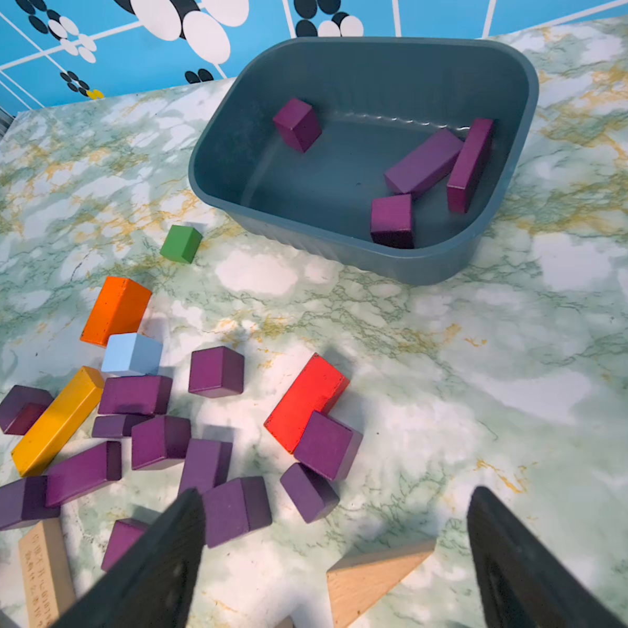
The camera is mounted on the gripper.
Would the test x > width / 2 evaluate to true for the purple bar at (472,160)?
yes
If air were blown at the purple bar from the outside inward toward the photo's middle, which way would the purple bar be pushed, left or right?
left
